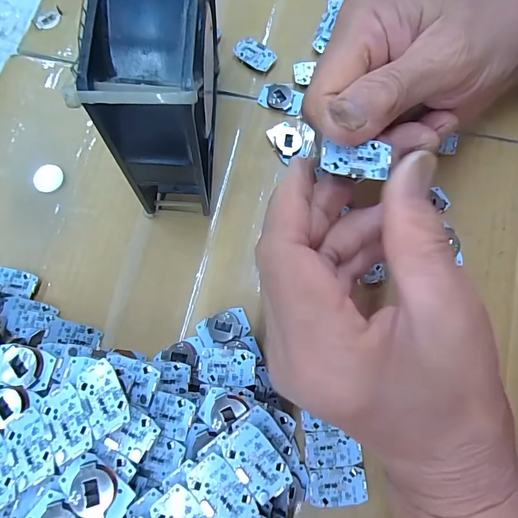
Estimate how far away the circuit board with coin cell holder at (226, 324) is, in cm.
22.1
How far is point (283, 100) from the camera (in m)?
0.26
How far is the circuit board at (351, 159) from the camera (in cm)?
16.1
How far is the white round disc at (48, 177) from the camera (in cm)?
25.0
